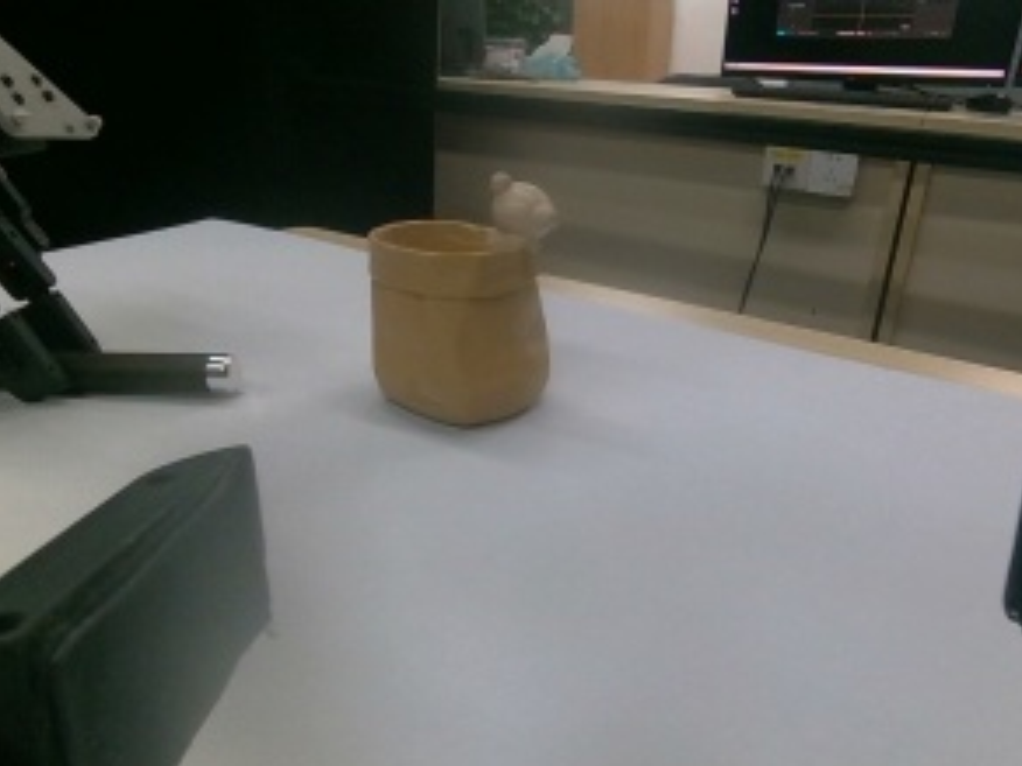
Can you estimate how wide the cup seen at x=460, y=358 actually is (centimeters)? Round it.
Somewhere near 8 cm.
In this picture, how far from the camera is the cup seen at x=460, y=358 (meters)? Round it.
That's 0.33 m.
